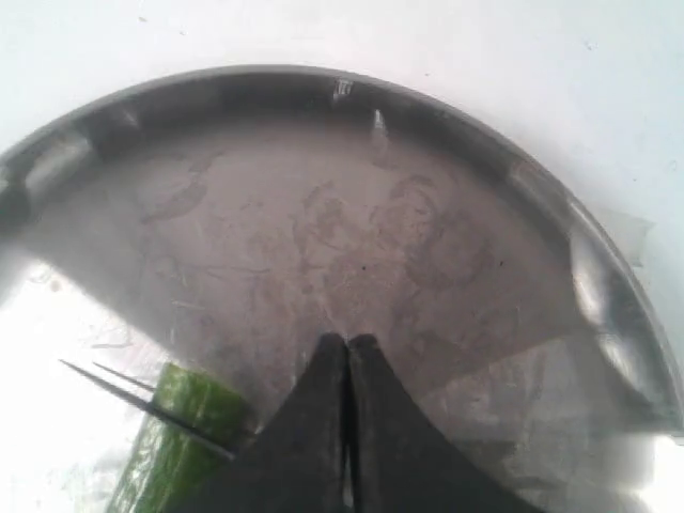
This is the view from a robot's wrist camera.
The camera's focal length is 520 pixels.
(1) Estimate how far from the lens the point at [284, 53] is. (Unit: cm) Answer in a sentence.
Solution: The point at [284, 53] sits 21.0 cm from the camera.
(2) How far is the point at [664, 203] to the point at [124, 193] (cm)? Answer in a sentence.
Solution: The actual distance between the point at [664, 203] and the point at [124, 193] is close to 21.0 cm.
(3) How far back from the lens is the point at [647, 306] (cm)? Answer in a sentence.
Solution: The camera sees the point at [647, 306] at a depth of 19.7 cm.
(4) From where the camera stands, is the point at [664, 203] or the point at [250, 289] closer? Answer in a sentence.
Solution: Weighing the point at [664, 203] against the point at [250, 289] for camera distance, the nearer is the point at [250, 289].
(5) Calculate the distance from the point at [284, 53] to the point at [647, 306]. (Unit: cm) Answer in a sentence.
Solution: In the real scene, the point at [284, 53] and the point at [647, 306] are separated by 16.8 cm, point to point.
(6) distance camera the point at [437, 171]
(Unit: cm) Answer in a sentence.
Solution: The point at [437, 171] lies at roughly 19.9 cm from the camera.
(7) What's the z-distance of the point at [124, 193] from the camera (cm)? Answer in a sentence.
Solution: In this image, the depth of the point at [124, 193] is roughly 18.0 cm.
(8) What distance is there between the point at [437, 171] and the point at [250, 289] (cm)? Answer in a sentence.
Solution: The Euclidean distance from the point at [437, 171] to the point at [250, 289] measures 8.2 cm.
